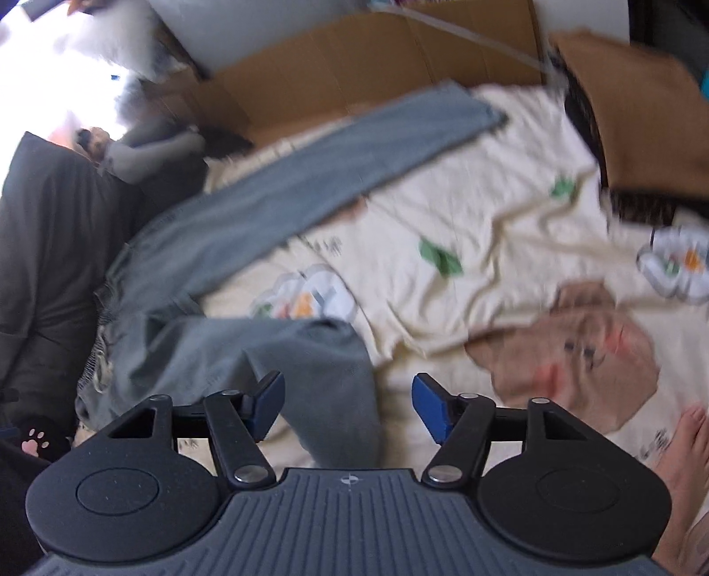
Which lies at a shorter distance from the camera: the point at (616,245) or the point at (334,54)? point at (616,245)
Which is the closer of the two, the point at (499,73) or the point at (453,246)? point at (453,246)
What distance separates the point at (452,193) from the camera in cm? 45.0
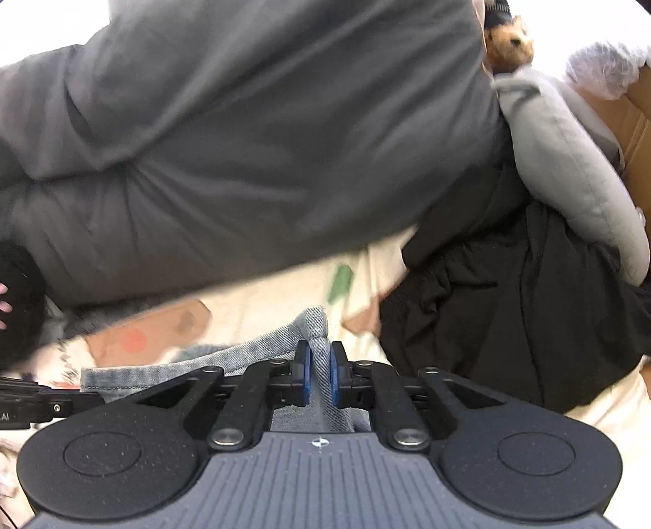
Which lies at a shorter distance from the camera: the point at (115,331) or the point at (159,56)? point at (159,56)
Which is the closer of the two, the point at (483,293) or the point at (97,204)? point at (483,293)
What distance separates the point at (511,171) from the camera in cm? 29.0
